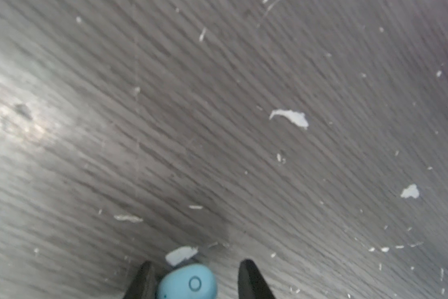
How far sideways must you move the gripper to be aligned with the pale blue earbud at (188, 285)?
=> 0.5 centimetres to the left
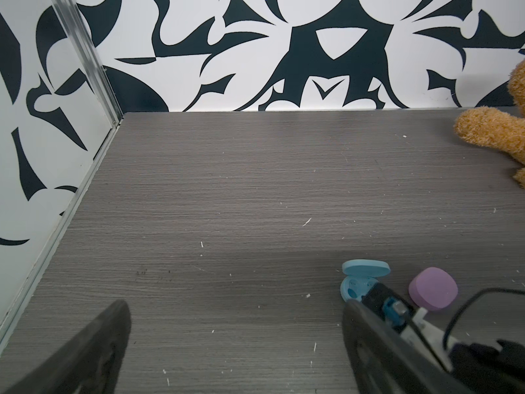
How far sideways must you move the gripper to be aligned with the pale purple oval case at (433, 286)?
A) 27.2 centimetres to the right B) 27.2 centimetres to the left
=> A
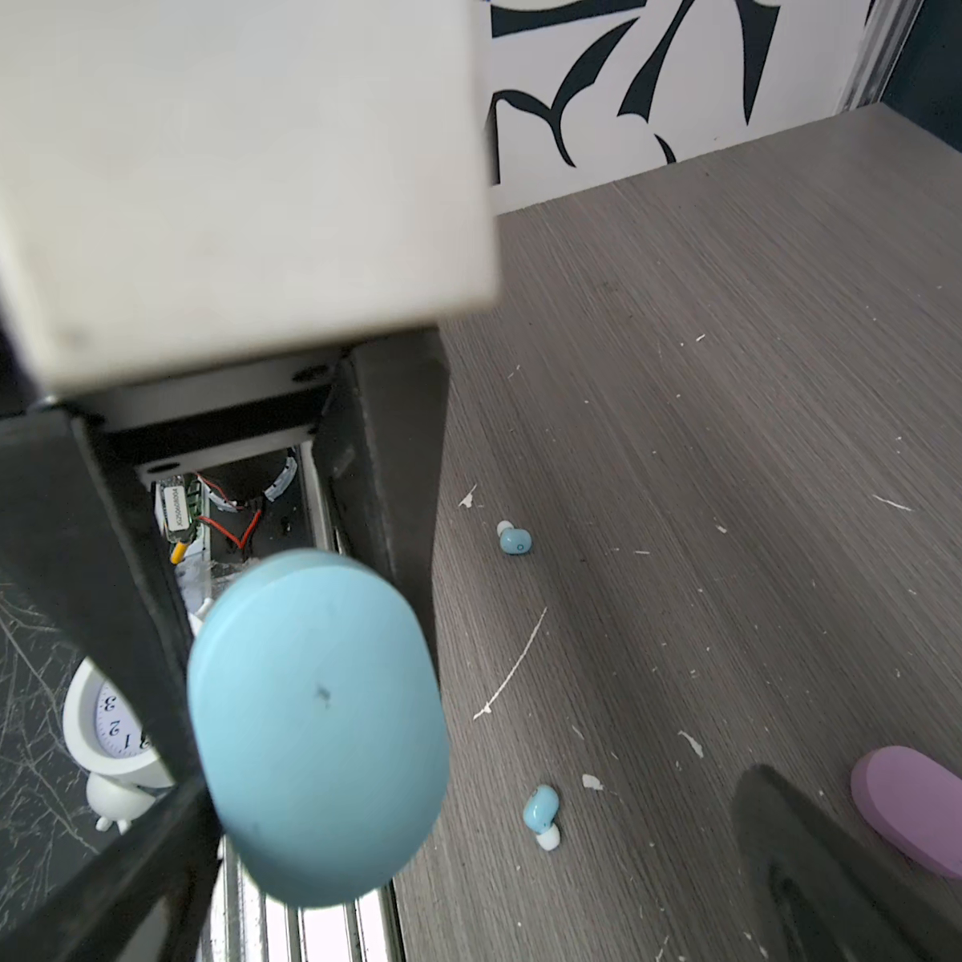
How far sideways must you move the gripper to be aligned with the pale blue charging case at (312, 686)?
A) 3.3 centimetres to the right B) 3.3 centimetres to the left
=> B
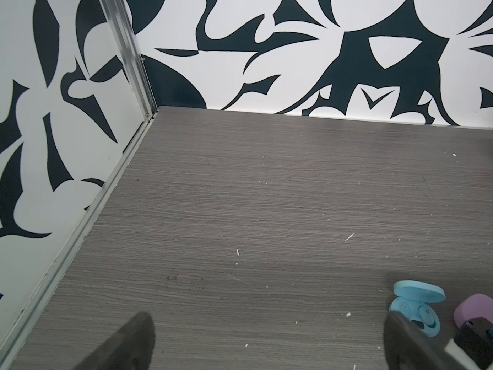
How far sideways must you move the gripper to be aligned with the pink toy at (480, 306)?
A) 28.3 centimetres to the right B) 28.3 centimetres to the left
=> A
